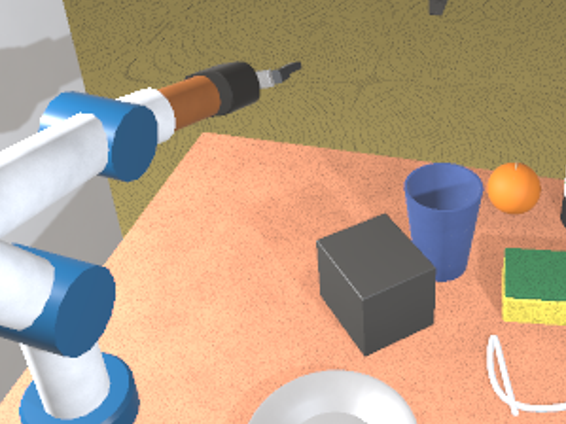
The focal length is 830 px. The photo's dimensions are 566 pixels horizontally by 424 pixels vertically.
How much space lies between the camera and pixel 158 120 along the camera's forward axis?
33.04 inches

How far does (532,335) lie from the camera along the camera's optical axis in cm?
82.2

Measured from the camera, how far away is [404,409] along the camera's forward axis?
751 mm

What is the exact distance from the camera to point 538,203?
974mm

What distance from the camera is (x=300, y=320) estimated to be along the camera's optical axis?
87.1 cm

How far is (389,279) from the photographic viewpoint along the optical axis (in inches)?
31.12

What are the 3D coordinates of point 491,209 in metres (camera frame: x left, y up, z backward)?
(-0.249, 0.002, -0.974)

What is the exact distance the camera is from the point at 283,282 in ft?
3.003

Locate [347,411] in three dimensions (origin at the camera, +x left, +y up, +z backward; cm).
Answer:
(-6.0, -18.1, -77.4)

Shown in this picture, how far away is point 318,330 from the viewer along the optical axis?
85.8cm

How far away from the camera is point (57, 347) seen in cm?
67.6

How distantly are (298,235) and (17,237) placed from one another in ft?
1.236

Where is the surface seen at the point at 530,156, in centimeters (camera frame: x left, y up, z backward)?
(-77.7, 17.0, -252.3)
